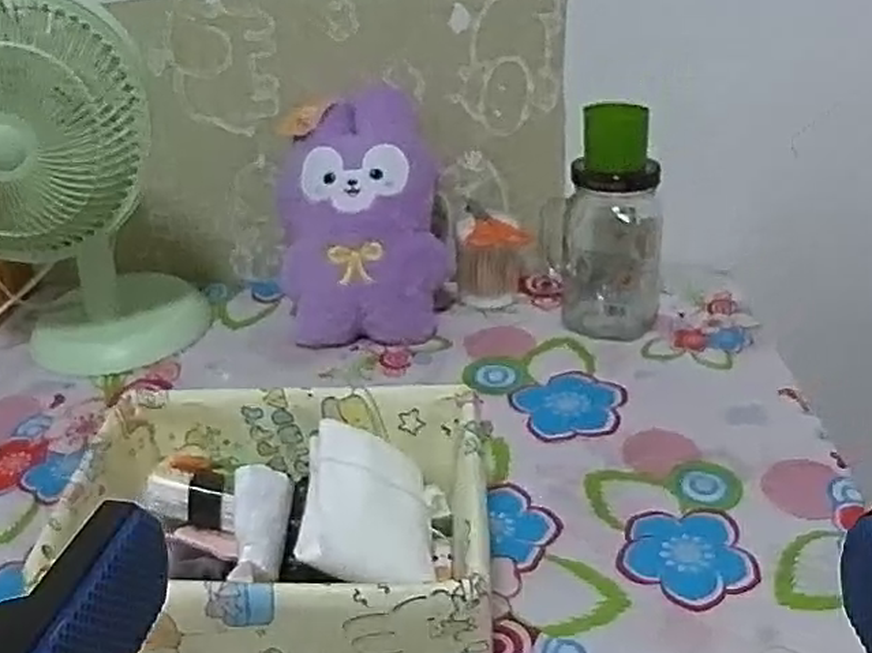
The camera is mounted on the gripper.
Measuring distance in pixels from the image's bottom edge, which of the purple plush toy at [360, 266] or the green lid at [612, 124] is farther? the green lid
Sweeping the green lid at [612, 124] away from the purple plush toy at [360, 266] means moving it which way in the image, left or right? right
To blur out the green lid at [612, 124] for privacy, which half of the image can stay sharp, left or right? left
